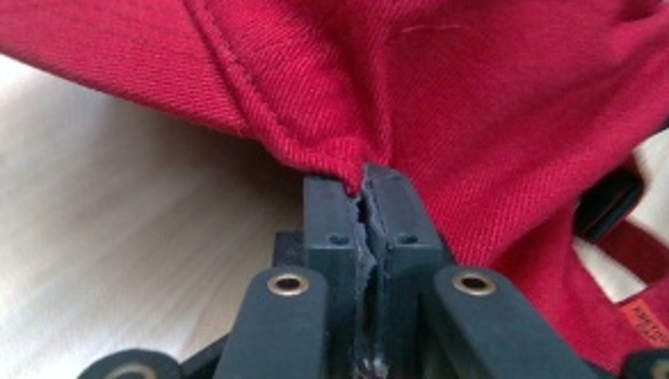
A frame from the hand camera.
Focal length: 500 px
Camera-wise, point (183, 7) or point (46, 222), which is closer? point (183, 7)
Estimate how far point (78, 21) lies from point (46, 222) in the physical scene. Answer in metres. 0.093 m
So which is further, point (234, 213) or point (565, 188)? point (234, 213)
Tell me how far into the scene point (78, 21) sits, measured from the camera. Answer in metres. 0.118 m
